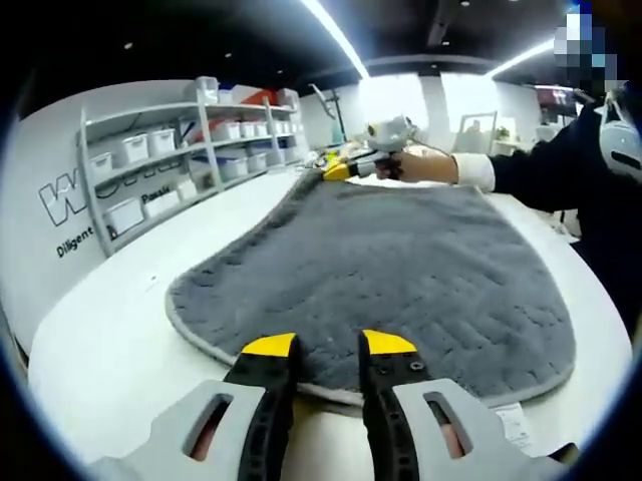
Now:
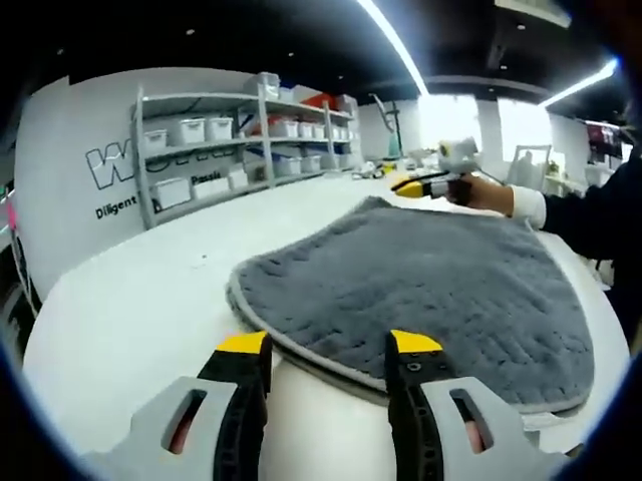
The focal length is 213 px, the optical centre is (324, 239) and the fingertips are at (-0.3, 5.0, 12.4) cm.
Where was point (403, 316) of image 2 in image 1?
[334, 310]
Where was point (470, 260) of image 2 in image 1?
[412, 236]
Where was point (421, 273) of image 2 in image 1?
[358, 258]
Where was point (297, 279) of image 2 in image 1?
[232, 285]
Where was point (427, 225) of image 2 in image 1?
[367, 205]
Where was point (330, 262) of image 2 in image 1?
[266, 260]
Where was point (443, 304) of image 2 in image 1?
[380, 290]
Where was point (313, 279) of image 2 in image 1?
[251, 284]
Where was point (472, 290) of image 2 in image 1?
[413, 269]
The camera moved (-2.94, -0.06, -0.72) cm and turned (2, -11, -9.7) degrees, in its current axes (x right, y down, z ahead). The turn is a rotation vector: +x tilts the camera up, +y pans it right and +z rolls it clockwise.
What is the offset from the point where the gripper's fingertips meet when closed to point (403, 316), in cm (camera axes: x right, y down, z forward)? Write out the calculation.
Same point in image 1: (334, 310)
Lens distortion: too large to triangulate
Depth ≈ 13.5 cm
Right of the camera ≈ 5.5 cm
Down from the camera ≈ 5.4 cm
Offset = (right, down, depth) - fingertips = (5.5, 5.4, 13.5) - (-0.3, 5.0, 12.4) = (5.8, 0.4, 1.1) cm
Is that point where the fingertips would close? no
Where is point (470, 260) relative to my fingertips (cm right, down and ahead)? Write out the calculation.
Same point in image 1: (412, 236)
Lens distortion: too large to triangulate
Depth ≈ 18.0 cm
Right of the camera ≈ 14.9 cm
Down from the camera ≈ 2.1 cm
Offset = (right, down, depth) - fingertips = (14.9, 2.1, 18.0) - (-0.3, 5.0, 12.4) = (15.2, -2.9, 5.6) cm
Is that point where the fingertips would close? no
